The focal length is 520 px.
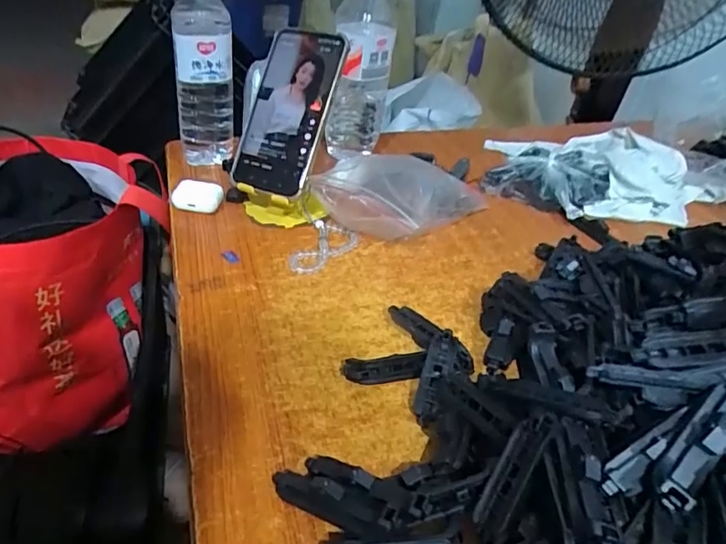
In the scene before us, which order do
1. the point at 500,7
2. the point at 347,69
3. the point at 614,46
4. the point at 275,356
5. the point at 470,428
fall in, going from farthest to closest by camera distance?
the point at 500,7 > the point at 614,46 > the point at 347,69 > the point at 275,356 > the point at 470,428

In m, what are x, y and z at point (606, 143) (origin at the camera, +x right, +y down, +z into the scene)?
(0.304, -0.163, 0.695)

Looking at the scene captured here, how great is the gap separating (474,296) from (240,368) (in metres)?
0.218

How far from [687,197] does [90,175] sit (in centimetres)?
77.1

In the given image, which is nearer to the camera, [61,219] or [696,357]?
[696,357]

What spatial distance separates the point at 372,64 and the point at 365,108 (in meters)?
0.056

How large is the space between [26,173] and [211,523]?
548 millimetres

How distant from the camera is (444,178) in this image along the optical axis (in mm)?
581

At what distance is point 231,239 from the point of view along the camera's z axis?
0.486 meters

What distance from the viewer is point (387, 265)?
0.491 m

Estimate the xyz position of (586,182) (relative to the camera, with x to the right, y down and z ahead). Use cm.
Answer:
(25.3, -10.4, 63.1)

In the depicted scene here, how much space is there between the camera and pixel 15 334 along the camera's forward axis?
499mm

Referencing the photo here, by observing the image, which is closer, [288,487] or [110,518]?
[288,487]

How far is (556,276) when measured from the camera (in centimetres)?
43.3

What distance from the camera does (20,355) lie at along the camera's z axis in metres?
0.515

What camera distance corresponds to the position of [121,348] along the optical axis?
632mm

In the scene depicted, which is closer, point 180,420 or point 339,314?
point 339,314

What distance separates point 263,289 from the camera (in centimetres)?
43.8

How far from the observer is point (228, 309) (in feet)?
1.327

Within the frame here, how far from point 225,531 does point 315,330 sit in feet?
0.544

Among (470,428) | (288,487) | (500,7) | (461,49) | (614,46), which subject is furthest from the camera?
(461,49)

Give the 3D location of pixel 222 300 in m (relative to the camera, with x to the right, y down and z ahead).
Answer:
(-0.116, 0.024, 0.413)
